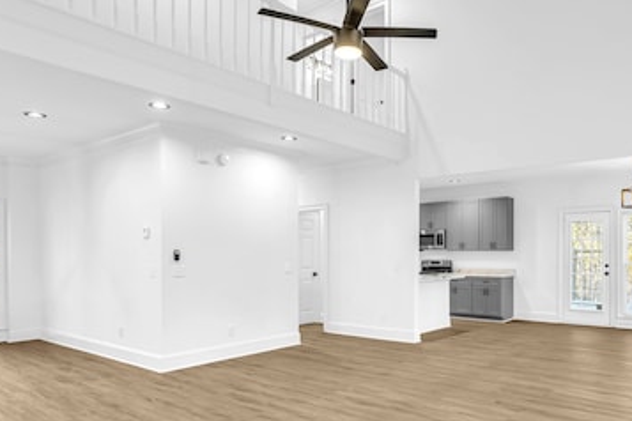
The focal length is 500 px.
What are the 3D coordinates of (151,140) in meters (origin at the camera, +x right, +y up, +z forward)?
(-1.68, 0.71, 5.76)

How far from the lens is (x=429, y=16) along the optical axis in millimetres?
7129

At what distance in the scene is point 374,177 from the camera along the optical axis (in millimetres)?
7336

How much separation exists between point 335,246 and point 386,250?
40.3 inches

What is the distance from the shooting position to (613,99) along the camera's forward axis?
17.1ft

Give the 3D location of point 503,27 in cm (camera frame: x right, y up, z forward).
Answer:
(239, 230, 619)

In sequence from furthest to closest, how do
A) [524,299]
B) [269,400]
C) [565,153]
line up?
[524,299]
[565,153]
[269,400]

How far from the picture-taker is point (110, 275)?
630 centimetres

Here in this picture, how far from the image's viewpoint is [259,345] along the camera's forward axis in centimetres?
627

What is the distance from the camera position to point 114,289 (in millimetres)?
6218

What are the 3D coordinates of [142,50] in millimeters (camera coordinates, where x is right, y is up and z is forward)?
(-1322, 1245, 4369)

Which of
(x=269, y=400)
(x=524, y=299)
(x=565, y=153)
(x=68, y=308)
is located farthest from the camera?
(x=524, y=299)

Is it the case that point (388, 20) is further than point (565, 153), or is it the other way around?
point (388, 20)

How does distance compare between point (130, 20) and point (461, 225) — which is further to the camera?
point (461, 225)

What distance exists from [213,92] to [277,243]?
2.35m

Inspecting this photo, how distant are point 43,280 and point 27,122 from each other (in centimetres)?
296

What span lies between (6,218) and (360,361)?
215 inches

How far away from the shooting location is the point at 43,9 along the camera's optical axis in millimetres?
3861

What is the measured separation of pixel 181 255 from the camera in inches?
224

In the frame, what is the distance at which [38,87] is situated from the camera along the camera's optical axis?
4.43 m

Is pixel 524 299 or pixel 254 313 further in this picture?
pixel 524 299

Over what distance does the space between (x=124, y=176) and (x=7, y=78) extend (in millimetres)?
1984

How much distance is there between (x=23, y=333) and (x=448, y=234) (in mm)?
6918
